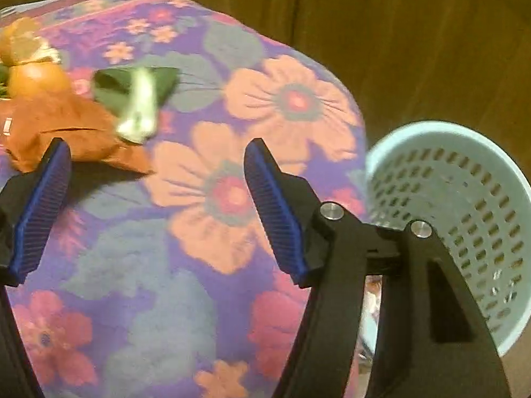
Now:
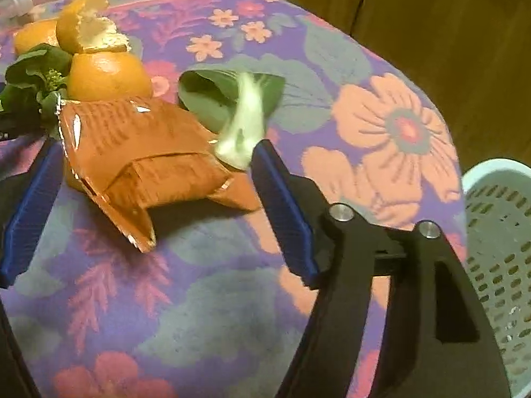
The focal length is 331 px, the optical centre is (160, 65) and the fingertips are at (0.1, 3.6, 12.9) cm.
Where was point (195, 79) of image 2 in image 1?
[103, 77]
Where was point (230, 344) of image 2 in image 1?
[132, 281]
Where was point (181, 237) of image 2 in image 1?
[91, 197]
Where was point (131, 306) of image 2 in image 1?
[54, 253]
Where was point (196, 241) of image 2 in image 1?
[103, 200]
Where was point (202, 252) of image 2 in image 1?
[107, 208]
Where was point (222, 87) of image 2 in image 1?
[119, 80]
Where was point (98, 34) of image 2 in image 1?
[35, 50]
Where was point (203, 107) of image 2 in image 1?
[109, 98]
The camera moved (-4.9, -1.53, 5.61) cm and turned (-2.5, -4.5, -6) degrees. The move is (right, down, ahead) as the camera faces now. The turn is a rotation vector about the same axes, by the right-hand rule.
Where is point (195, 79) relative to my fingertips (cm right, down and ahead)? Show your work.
Match in image 1: (103, 77)
Lens distortion: small
Without the rotation = (103, 77) rotated by (2.5, 4.5, 6) degrees = (129, 58)
Disparity in x = 129 - 195 = -66 px
Pixels from centre = 129 - 160 = -31 px
Depth = (focal length × move right - pixels from centre × move ahead) / disparity = (331 × (-4.9) - (-31) × 5.61) / (-66) = (-1621.9 - (-173.91)) / (-66) = -1447.99 / (-66) = 21.9 cm
Right of the camera = (x - centre x) × depth / focal length = (195 - 160) × 21.9 / 331 = 2.3 cm
Down from the camera = (y - centre y) × depth / focal length = (79 - 65) × 21.9 / 331 = 0.9 cm
Offset = (right, down, depth) - fingertips = (2.3, 0.9, 21.9) - (0.1, 3.6, 12.9) = (2.2, -2.7, 9.0) cm
Between the fingers? no
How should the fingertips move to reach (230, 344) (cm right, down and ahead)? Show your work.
Match in image 1: (132, 281)
Lens distortion: too large to triangulate
Depth ≈ 11.1 cm
Right of the camera ≈ 3.3 cm
Down from the camera ≈ 13.1 cm
Offset = (right, down, depth) - fingertips = (3.3, 13.1, 11.1) - (0.1, 3.6, 12.9) = (3.2, 9.5, -1.8) cm
Between the fingers? no
